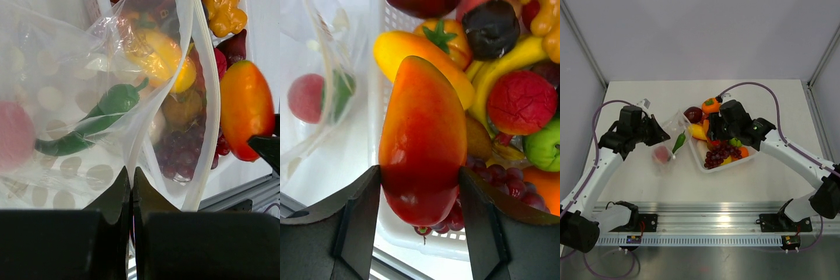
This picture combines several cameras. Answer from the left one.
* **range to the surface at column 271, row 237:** 3.1 cm
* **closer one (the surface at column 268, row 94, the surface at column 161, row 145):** The surface at column 268, row 94
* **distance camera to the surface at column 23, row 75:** 28.5 cm
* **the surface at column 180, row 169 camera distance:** 33.1 cm
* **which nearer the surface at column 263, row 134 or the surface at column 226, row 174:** The surface at column 263, row 134
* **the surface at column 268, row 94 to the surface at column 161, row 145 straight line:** 14.6 cm
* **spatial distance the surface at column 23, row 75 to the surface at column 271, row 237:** 31.9 cm
